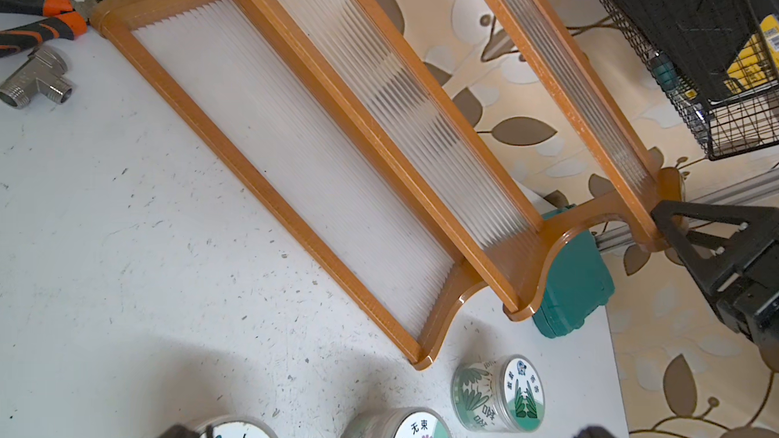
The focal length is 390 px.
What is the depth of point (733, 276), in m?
0.286
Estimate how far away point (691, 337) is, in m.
0.793
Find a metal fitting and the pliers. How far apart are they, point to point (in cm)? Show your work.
Metal fitting: at (39, 77), depth ≈ 33.4 cm
Pliers: at (43, 7), depth ≈ 36.0 cm
Difference across the image ≈ 7.3 cm
Depth difference = 36.0 - 33.4 = 2.6 cm
Total distance = sqrt(difference across the image^2 + depth difference^2) = sqrt(7.3^2 + 2.6^2) = 7.7 cm
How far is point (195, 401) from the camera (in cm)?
33.9
